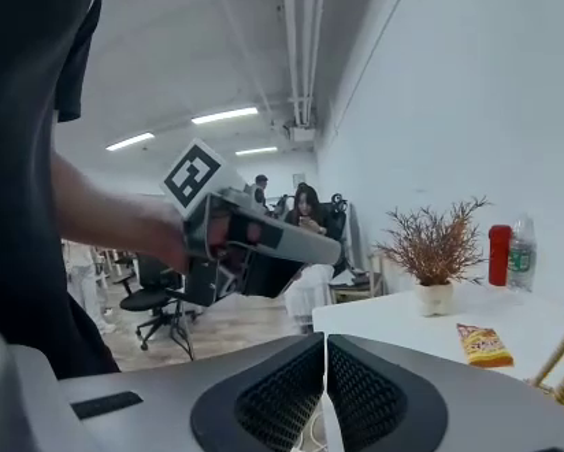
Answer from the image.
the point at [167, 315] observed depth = 189.4 cm.
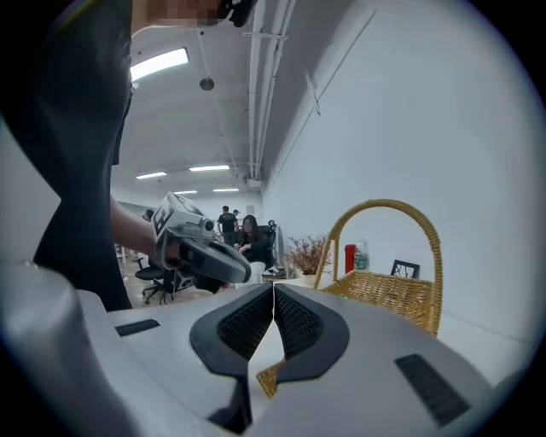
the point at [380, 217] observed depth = 49.7 cm.
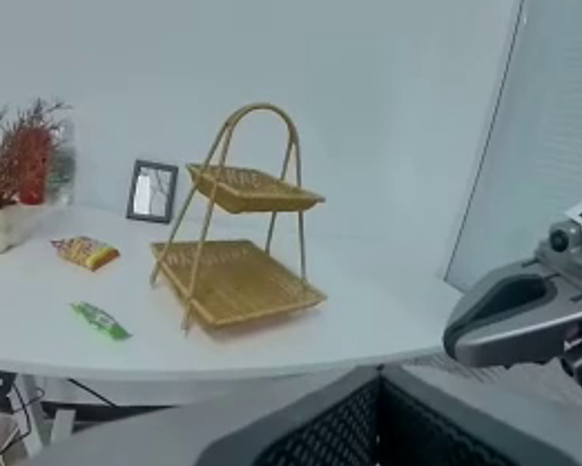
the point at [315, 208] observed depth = 100.3 cm.
